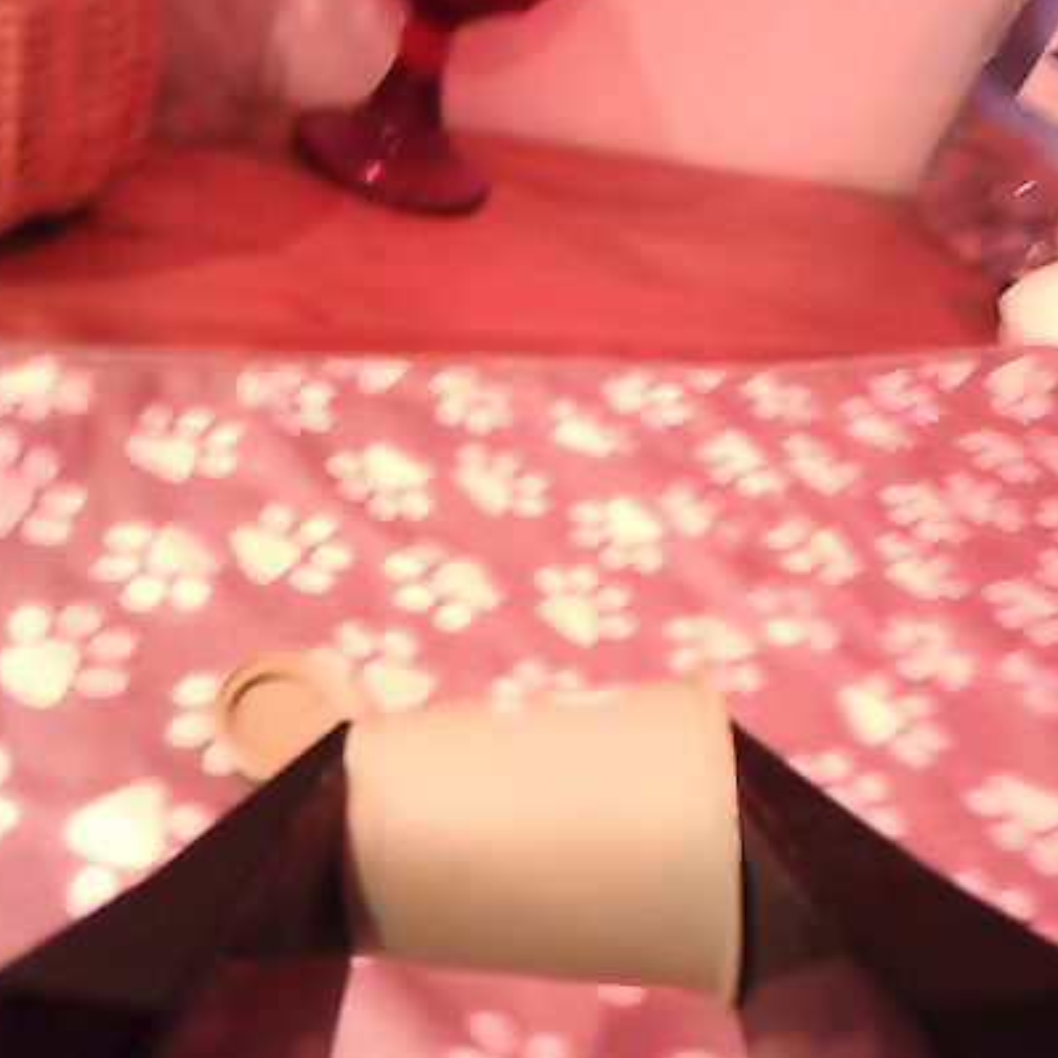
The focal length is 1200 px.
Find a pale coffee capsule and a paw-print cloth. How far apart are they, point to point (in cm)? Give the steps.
Pale coffee capsule: pixel (546, 838), depth ≈ 11.1 cm
Paw-print cloth: pixel (17, 509), depth ≈ 30.9 cm
Gap across the image ≈ 12.8 cm
Depth gap = 30.9 - 11.1 = 19.8 cm
Total distance = √(gap across the image² + depth gap²) = √(12.8² + 19.8²) = 23.6 cm
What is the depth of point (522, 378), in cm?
44.0
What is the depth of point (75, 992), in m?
0.076
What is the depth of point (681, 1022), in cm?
25.8
